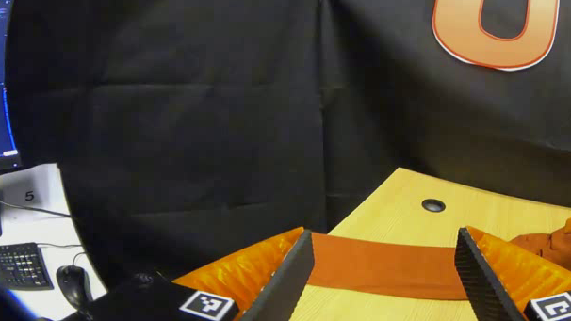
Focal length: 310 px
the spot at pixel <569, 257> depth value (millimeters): 330
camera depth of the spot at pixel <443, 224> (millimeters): 519
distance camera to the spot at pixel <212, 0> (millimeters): 533
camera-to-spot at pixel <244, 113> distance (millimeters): 671
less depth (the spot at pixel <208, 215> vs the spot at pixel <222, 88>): spot at pixel <222, 88>
